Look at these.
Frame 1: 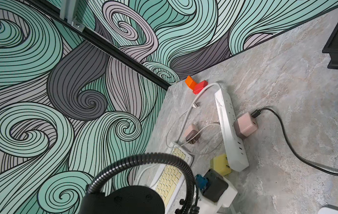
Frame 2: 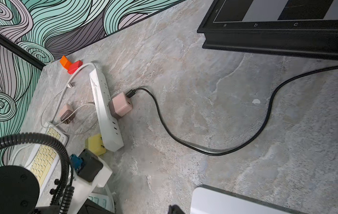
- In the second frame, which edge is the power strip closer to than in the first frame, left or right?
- Left.
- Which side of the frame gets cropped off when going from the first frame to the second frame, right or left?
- Left.
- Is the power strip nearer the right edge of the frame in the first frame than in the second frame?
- Yes.
